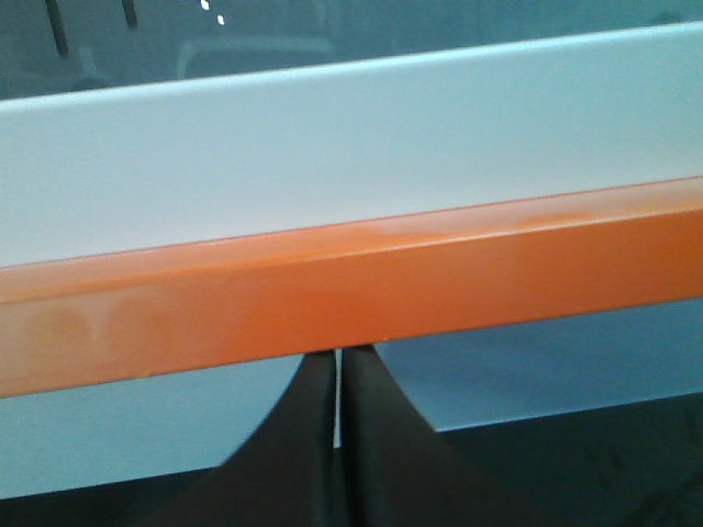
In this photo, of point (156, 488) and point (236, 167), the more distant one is point (156, 488).
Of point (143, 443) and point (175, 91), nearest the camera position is point (175, 91).
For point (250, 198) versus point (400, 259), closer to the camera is point (400, 259).
